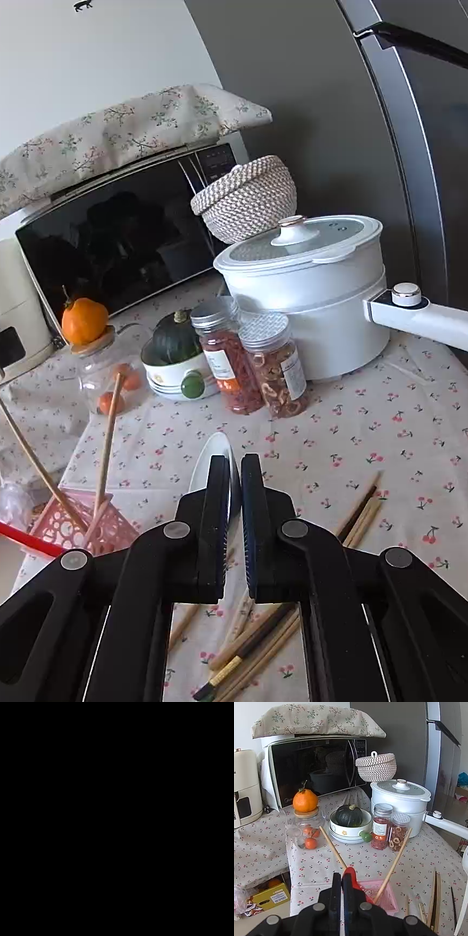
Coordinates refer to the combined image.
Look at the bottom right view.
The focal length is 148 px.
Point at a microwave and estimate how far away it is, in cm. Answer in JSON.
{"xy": [315, 768], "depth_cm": 52.1}
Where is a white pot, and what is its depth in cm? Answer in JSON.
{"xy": [400, 802], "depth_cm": 43.4}
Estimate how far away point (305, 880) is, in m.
0.390
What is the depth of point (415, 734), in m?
0.520
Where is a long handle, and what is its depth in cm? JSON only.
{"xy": [448, 826], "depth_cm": 43.1}
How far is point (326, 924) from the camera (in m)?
0.071
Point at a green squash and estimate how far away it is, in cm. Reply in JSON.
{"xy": [349, 823], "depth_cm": 49.3}
